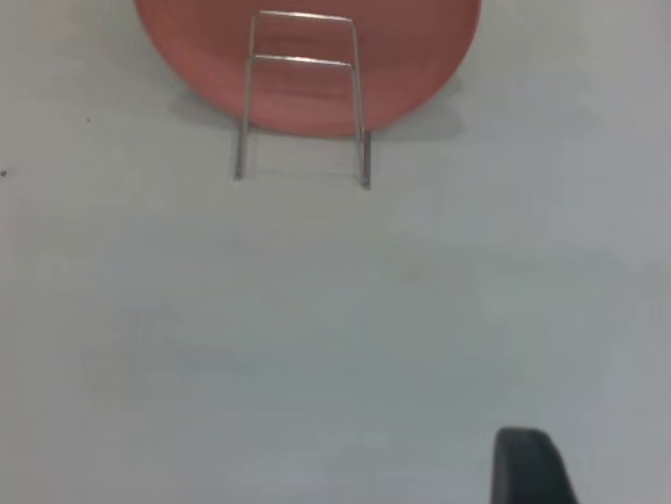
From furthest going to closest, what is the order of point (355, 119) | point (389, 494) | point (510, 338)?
point (355, 119), point (510, 338), point (389, 494)

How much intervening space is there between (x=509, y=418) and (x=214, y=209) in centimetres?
22.4

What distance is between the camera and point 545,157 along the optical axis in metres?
0.552

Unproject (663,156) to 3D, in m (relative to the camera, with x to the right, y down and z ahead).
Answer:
(0.223, -0.065, 0.556)

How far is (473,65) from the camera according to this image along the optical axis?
59.7 cm

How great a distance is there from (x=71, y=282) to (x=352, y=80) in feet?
0.726

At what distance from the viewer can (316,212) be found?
0.522 meters

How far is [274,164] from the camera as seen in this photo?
0.542 m

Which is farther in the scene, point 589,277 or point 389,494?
point 589,277

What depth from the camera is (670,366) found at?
468mm

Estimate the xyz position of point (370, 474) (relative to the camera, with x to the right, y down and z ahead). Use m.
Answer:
(0.018, 0.119, 0.428)

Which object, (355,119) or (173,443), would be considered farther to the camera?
(355,119)

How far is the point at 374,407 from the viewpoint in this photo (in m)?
0.449

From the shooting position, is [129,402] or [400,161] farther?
[400,161]

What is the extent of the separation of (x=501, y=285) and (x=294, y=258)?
0.129 meters

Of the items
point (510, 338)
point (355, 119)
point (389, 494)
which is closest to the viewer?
point (389, 494)

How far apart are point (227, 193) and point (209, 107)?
0.076 m

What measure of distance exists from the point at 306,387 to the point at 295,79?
0.213 metres

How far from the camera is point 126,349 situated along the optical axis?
46.4cm

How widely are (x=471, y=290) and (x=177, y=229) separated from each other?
187 millimetres

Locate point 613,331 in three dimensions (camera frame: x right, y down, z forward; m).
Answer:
(0.165, 0.048, 0.480)

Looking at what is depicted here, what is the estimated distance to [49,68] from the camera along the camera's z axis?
58.3cm

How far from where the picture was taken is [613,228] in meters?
0.521
